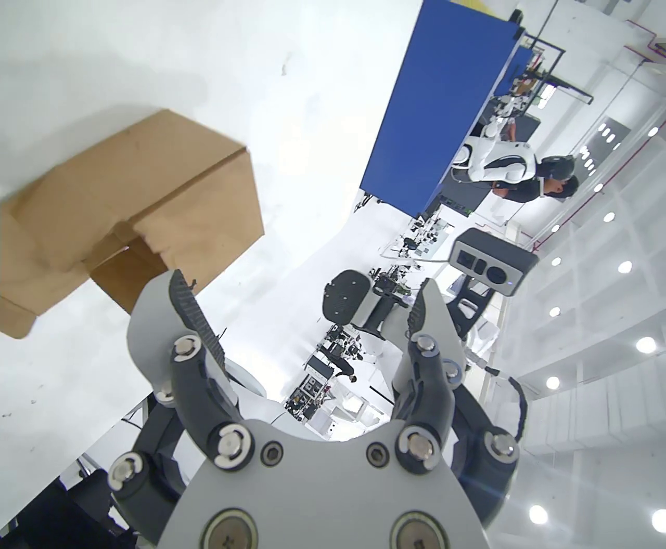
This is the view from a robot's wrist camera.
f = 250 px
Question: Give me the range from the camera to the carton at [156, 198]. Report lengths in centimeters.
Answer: about 12.3 centimeters

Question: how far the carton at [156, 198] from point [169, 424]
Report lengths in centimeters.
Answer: about 10.5 centimeters

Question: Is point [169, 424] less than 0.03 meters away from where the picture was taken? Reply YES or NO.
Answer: NO

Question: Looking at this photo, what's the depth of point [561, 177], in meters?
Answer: about 1.705 meters

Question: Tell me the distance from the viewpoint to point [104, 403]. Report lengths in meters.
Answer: about 0.280 meters

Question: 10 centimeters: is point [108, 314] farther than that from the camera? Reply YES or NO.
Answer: YES

